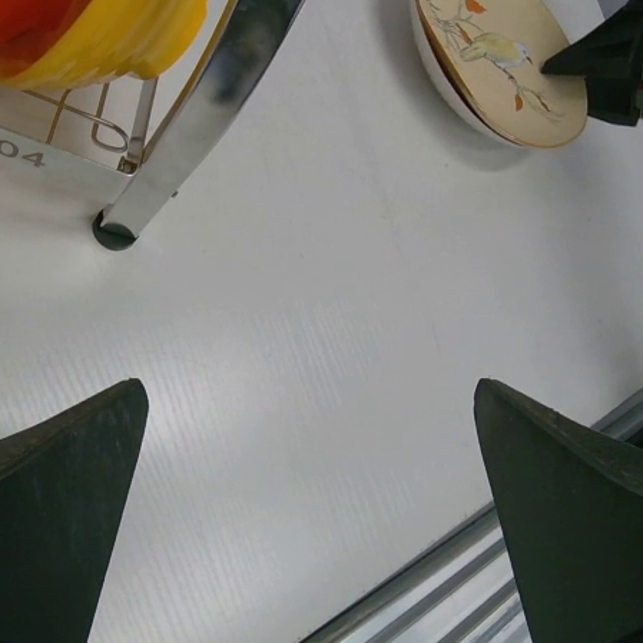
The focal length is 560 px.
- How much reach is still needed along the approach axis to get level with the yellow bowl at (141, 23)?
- 13.4 cm
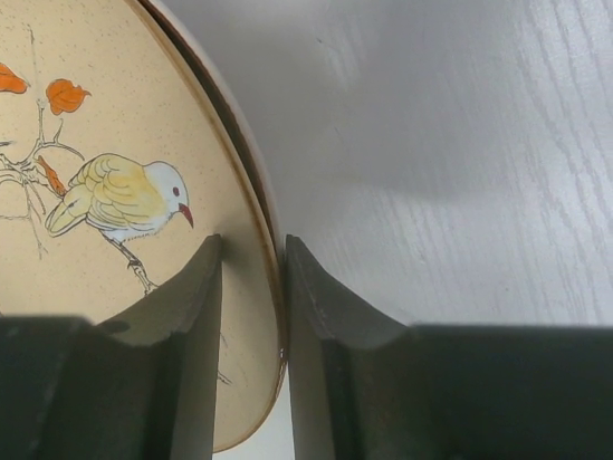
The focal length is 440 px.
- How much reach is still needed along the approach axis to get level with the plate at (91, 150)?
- 4.3 cm
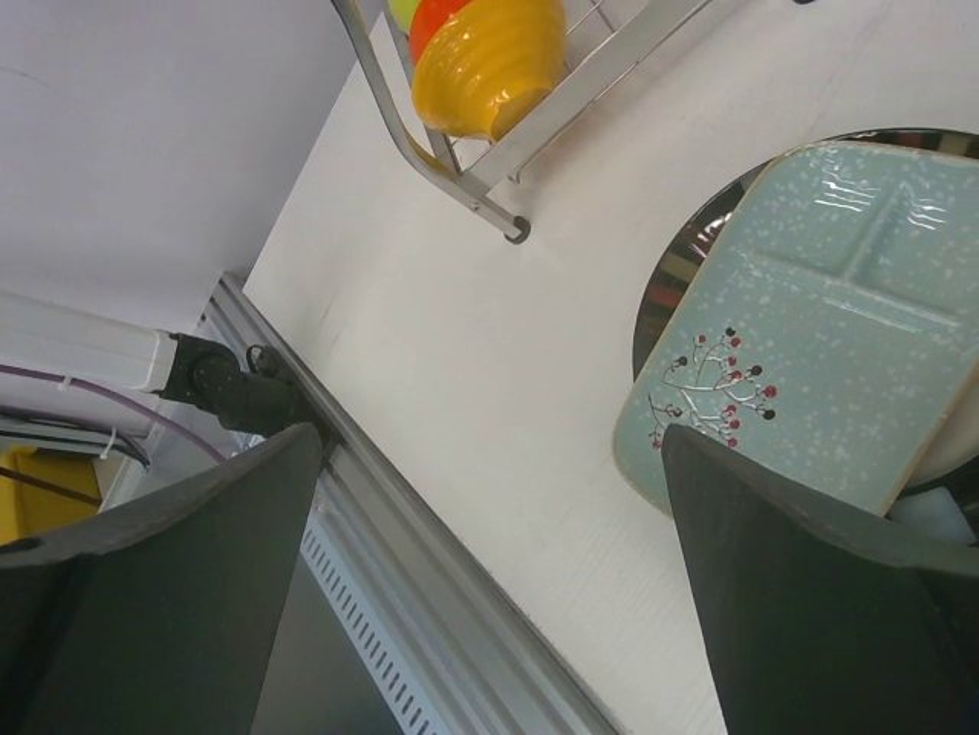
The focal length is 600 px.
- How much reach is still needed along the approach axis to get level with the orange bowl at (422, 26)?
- 37.9 cm
